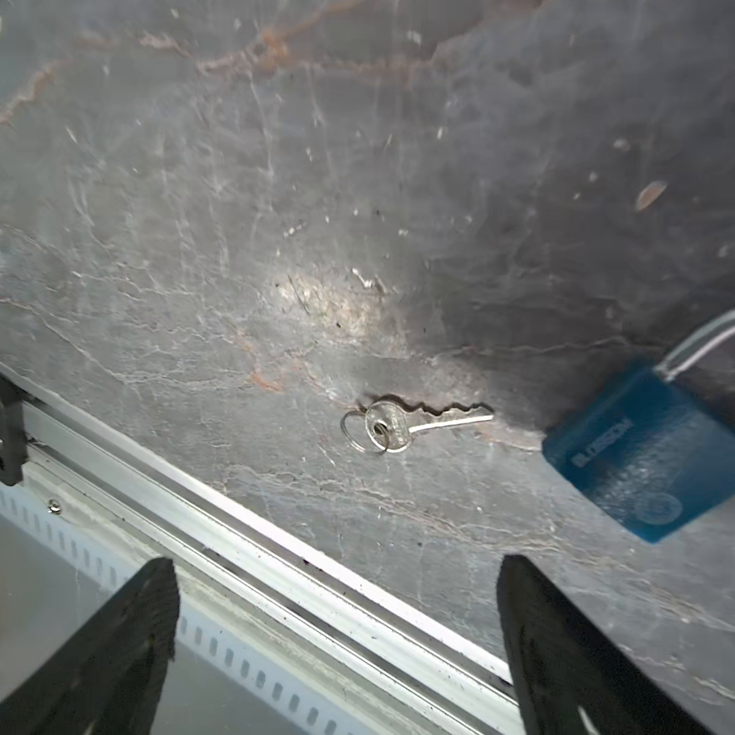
For the aluminium rail @ (242,516) to end up at the blue padlock @ (666,446), does it shift right or left? right
For the loose silver key @ (397,426) to end up at the aluminium rail @ (242,516), does it shift right or left? left
As seen in this image, should the gripper go up or down to move toward the blue padlock @ (666,446)? up
Determine whether a 3 in forward translation of the gripper leaves the fingertips short of the point level with the loose silver key @ (397,426). Yes or no? no
